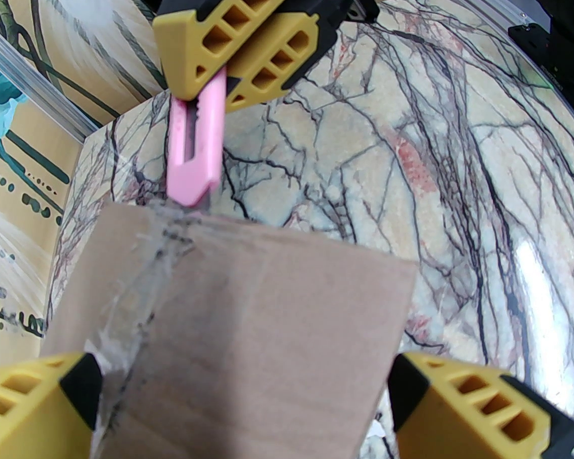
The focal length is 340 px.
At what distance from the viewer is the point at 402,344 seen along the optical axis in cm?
22.1

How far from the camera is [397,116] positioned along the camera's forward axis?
0.309 meters

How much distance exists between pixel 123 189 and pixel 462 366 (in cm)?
44.5

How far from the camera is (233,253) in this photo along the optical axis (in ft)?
0.321

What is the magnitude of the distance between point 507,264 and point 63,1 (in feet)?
2.193

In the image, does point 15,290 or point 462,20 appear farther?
point 15,290

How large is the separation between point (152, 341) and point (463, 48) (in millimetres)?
423

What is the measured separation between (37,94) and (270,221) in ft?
1.734

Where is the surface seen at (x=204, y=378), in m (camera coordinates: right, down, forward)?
(-0.021, 0.041, 0.083)

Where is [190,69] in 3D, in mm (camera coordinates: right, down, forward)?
(-36, -61, 115)

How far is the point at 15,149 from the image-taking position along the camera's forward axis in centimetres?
40.8

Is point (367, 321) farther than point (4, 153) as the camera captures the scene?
No

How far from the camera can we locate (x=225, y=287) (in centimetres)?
9.4

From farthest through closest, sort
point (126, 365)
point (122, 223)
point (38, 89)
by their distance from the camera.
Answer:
point (38, 89), point (122, 223), point (126, 365)

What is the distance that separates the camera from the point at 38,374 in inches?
2.50

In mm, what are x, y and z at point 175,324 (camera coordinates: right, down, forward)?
(-32, 28, 92)

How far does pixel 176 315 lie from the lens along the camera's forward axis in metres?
0.093

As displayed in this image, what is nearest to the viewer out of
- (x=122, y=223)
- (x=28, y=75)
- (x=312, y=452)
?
(x=312, y=452)

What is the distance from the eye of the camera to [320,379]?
0.250 ft

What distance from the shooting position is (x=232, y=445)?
72 millimetres

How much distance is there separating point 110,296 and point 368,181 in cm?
23.8

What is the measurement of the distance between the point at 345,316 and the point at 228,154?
0.315 meters

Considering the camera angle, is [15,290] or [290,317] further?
[15,290]
